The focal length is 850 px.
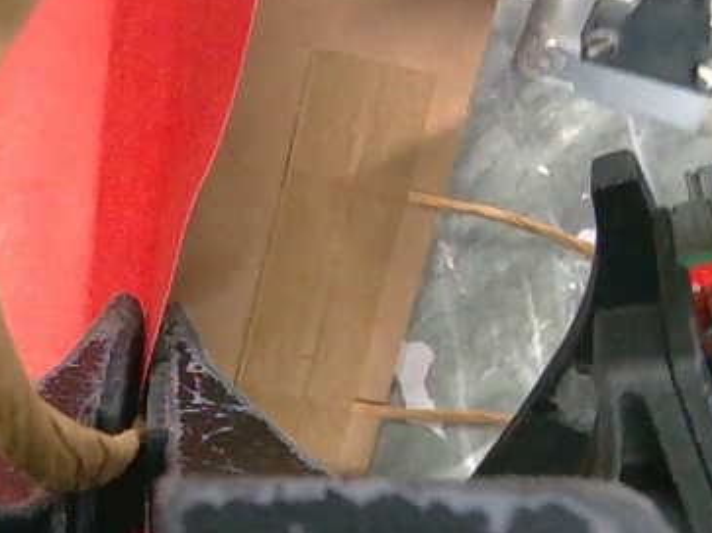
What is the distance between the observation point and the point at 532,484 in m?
0.037

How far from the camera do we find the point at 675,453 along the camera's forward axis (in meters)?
0.161

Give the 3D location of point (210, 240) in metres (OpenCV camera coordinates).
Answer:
(-0.052, -0.009, 0.298)

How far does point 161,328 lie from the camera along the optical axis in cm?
12.3

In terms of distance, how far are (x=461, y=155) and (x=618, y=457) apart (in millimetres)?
171

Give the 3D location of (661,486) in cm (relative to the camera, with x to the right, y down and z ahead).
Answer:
(5.4, 4.0, 17.0)

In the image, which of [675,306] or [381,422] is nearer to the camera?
[675,306]

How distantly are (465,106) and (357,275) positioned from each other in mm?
71

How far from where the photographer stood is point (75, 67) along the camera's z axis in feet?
0.684

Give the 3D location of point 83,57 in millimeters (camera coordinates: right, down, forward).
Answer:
(-70, -54, 208)

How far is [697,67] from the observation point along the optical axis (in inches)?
6.27

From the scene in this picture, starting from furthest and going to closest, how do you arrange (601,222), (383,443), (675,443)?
(383,443) > (601,222) > (675,443)

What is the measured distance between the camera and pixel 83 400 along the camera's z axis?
9.3 cm

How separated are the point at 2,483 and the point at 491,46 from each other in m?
0.289

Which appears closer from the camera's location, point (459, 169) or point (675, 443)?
point (675, 443)

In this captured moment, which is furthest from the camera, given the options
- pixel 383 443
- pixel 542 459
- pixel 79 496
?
pixel 383 443

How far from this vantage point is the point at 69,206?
0.690 feet

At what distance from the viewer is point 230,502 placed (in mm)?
34

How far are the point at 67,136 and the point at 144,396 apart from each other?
0.405 ft

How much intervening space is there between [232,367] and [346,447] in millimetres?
48

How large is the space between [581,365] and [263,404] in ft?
0.357

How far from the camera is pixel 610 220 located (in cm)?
21.7

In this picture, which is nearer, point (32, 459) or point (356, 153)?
point (32, 459)
